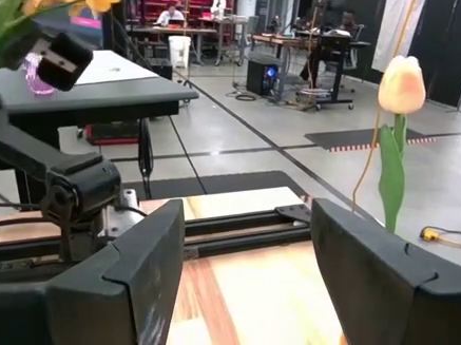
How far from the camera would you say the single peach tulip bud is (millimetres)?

255 mm

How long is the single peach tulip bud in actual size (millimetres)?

44 mm

